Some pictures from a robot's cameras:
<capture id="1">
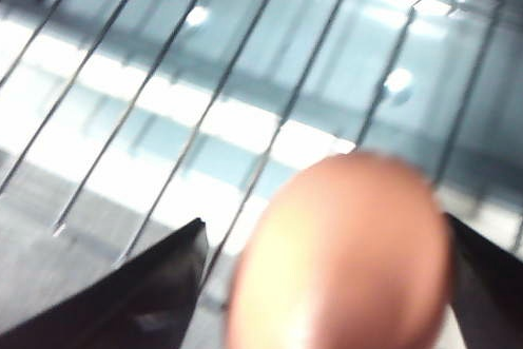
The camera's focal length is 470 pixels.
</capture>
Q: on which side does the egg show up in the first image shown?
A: right
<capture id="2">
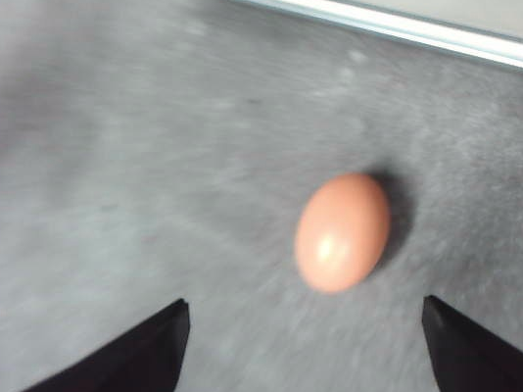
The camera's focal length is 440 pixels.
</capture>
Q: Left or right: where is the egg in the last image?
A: right
